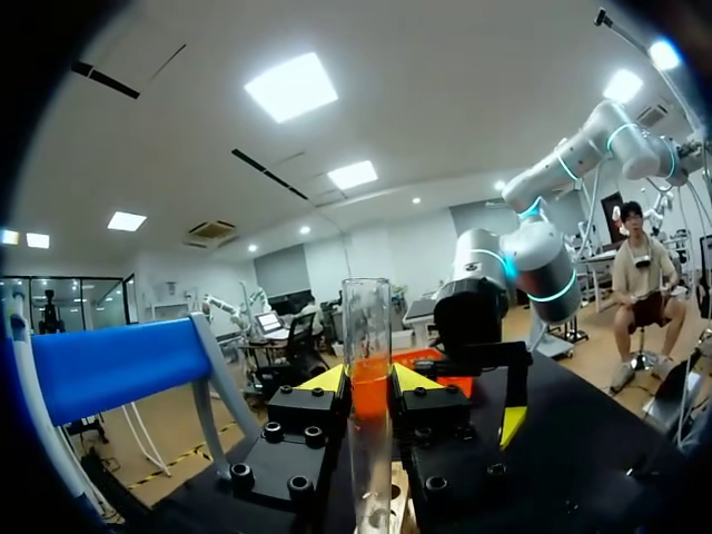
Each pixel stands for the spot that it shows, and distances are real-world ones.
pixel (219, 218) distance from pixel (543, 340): 4.72 meters
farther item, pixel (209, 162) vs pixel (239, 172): Pixel (239, 172)
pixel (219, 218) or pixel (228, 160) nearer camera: Pixel (228, 160)
